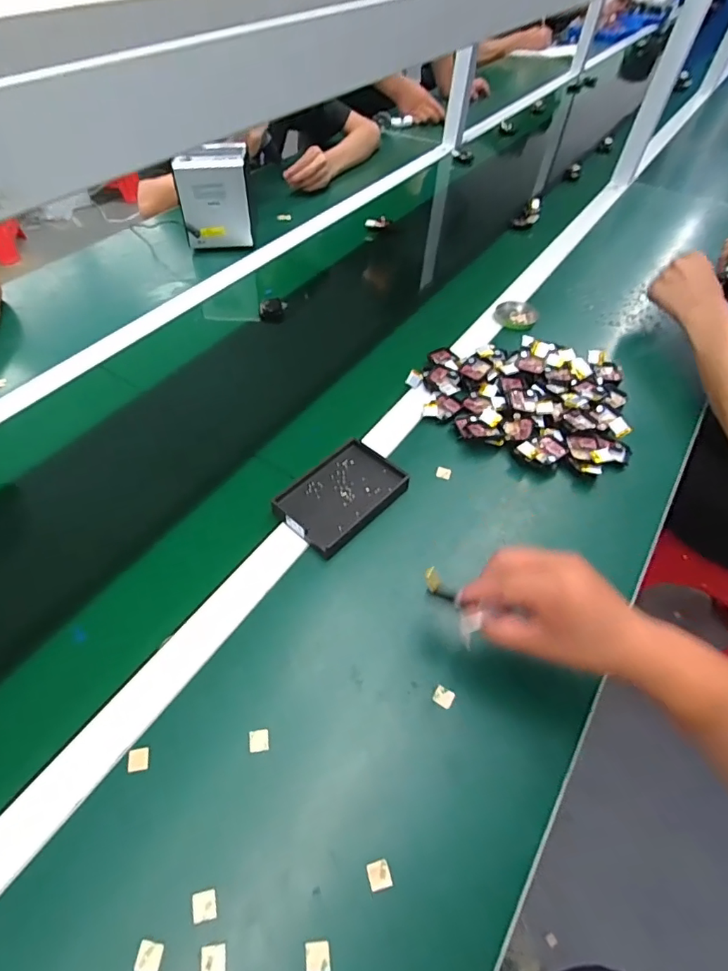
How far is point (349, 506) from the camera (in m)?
0.537
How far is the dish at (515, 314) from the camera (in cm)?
78.0
